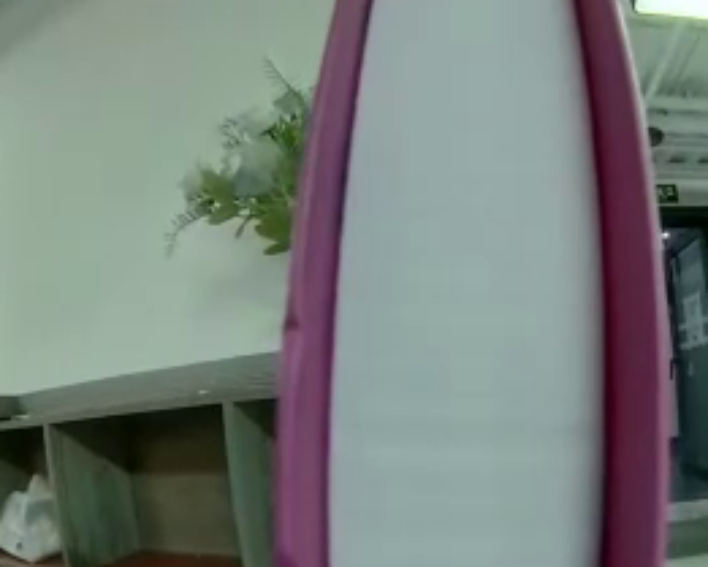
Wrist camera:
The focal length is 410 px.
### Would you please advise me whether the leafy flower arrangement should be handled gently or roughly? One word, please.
Gently

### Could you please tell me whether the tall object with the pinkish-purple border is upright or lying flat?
It is upright.

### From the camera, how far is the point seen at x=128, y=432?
59.1 centimetres

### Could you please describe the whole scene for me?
A tall, pale panel with a pinkish-purple border stands close to the camera and fills much of the view. Behind it on the left are a plain light wall, some greenery with pale flowers and a wooden shelf unit with open compartments. On the right, part of a dark doorway can be seen beneath a green sign.

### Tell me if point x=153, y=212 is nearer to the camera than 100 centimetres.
yes

